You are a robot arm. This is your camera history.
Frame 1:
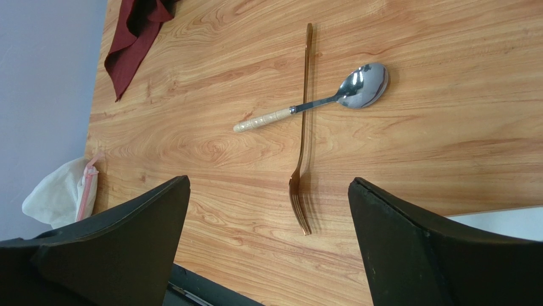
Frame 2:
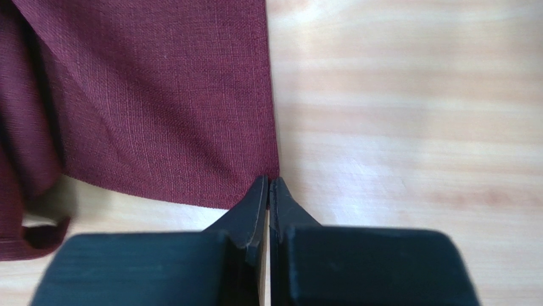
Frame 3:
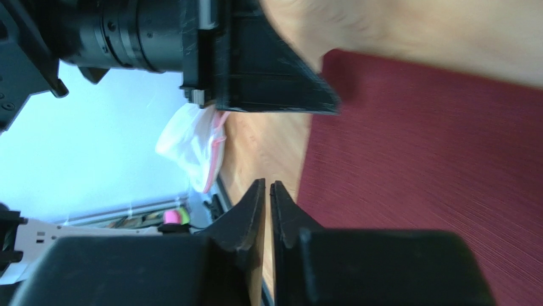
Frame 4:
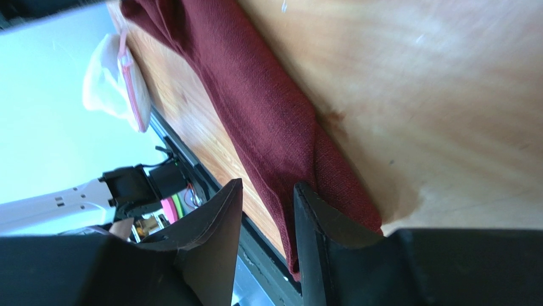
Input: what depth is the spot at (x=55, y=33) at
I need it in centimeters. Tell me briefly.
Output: Estimated at 54.0cm.
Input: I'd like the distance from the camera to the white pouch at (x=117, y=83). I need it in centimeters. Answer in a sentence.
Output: Its depth is about 48.4cm.
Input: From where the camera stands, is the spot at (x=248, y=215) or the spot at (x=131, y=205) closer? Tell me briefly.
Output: The spot at (x=248, y=215), it seems.
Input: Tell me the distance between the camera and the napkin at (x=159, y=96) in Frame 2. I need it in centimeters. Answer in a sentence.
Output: The depth is 14.2cm.
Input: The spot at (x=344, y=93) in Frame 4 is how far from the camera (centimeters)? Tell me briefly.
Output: Close to 12.8cm.
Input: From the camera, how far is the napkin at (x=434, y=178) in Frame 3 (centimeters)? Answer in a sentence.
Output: The depth is 17.5cm.
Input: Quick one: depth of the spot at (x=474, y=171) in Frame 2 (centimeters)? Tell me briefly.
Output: Looks like 14.3cm.
